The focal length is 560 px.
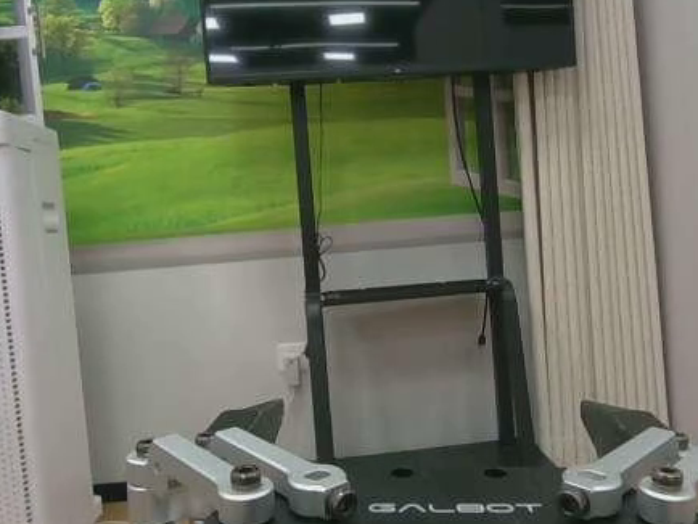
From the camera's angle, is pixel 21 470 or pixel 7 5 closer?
pixel 21 470

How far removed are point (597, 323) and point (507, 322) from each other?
269mm

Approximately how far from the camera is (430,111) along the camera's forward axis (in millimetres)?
1447

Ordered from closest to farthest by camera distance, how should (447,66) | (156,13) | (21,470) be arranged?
(21,470)
(447,66)
(156,13)

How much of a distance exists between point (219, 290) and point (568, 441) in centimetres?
99.9

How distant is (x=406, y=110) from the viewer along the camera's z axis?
4.751 ft

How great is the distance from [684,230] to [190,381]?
132.0 cm

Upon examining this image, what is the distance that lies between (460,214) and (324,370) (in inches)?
21.52

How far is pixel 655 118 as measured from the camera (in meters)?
1.329

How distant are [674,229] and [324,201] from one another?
0.892m

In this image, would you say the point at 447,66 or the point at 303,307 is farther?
the point at 303,307

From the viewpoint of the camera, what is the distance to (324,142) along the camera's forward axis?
1463 millimetres

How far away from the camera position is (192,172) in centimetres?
148.0

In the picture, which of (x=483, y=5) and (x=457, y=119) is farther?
(x=457, y=119)

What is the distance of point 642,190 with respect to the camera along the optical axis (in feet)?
4.410

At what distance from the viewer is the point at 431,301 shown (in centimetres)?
150.9

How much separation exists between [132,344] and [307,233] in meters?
0.570

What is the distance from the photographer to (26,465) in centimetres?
113.1

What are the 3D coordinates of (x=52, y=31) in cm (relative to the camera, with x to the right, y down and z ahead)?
(-73.6, -57.9, 144.3)

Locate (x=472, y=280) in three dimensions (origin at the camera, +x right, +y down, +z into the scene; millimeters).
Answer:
(327, 46, 1455)

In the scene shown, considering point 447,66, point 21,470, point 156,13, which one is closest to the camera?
point 21,470

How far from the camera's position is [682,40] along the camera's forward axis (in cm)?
119.9

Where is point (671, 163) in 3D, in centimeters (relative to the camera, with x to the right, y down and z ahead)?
(79.3, -24.4, 128.7)
